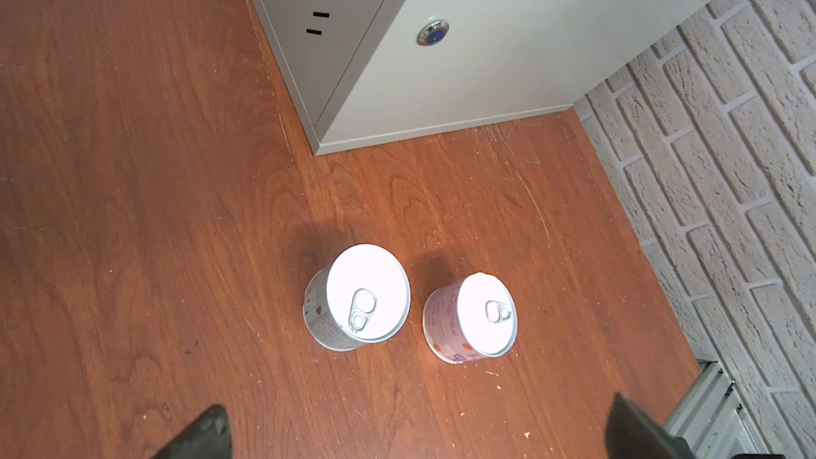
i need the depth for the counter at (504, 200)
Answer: roughly 54.4 cm
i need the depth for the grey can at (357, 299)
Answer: roughly 30.8 cm
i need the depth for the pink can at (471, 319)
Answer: roughly 35.9 cm
